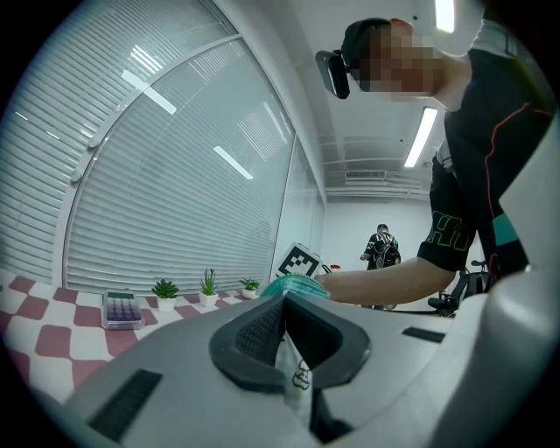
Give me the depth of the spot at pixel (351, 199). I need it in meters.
around 2.993 meters
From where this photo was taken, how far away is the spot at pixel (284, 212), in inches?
around 44.8 inches
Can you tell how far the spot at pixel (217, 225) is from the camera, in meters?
around 0.567 meters
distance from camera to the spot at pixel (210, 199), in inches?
around 20.7 inches
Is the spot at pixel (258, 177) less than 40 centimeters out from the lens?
no
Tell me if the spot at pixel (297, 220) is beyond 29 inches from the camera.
yes
